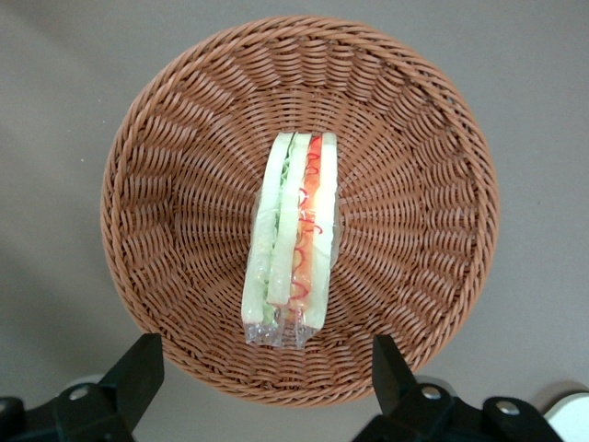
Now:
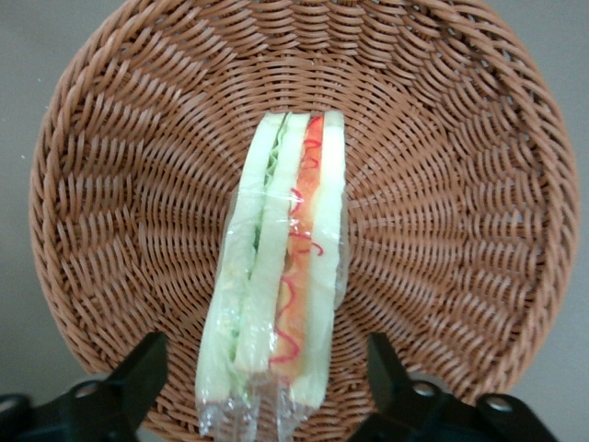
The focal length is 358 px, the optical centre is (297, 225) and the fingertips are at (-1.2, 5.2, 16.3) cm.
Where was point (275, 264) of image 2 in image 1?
[290, 238]
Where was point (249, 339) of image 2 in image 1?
[276, 284]
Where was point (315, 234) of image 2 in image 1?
[317, 219]
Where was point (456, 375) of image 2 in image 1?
[416, 329]
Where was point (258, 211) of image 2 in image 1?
[277, 203]
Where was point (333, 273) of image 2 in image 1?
[329, 245]
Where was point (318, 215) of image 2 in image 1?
[319, 207]
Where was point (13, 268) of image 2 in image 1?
[69, 249]
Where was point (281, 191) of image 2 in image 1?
[292, 189]
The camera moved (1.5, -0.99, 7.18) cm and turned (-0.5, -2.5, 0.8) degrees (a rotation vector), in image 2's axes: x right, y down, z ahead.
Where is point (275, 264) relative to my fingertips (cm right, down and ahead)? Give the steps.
In image 1: (290, 238)
Lens distortion: small
With the camera's turn undone = (290, 238) rotated by (0.5, 2.5, -0.8) degrees = (306, 235)
Parallax in x = 306 - 275 = 31 px
Pixels from centre = 306 - 297 = 9 px
Depth = (focal length * move right - pixels from centre * move ahead) / parallax = (358 * 1.5 - 9 * 7.18) / 31 = (537 - 64.62) / 31 = 472.38 / 31 = 15.2 cm
Right of the camera = (x - centre x) * depth / focal length = (275 - 297) * 15.2 / 358 = -0.9 cm
Down from the camera = (y - centre y) * depth / focal length = (264 - 225) * 15.2 / 358 = 1.7 cm
From the fingertips = (right, down, depth) - fingertips = (-0.9, 1.7, 15.2) - (-1.2, 5.2, 16.3) = (0.3, -3.5, -1.1) cm
Between the fingers? no
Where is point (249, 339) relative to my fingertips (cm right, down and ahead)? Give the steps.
In image 1: (276, 284)
Lens distortion: small
With the camera's turn undone = (276, 284) rotated by (0.5, 2.5, -0.8) degrees = (292, 281)
Parallax in y = 281 - 339 = -58 px
Pixels from centre = 281 - 225 = 56 px
Depth = (focal length * move down - pixels from centre * move ahead) / parallax = (358 * (-0.99) - 56 * 7.18) / (-58) = (-354.42 - 402.08) / (-58) = -756.5 / (-58) = 13.0 cm
Right of the camera = (x - centre x) * depth / focal length = (249 - 297) * 13.0 / 358 = -1.7 cm
Down from the camera = (y - centre y) * depth / focal length = (339 - 225) * 13.0 / 358 = 4.1 cm
From the fingertips = (right, down, depth) - fingertips = (-1.7, 4.1, 13.0) - (-1.2, 5.2, 16.3) = (-0.5, -1.1, -3.3) cm
Between the fingers? maybe
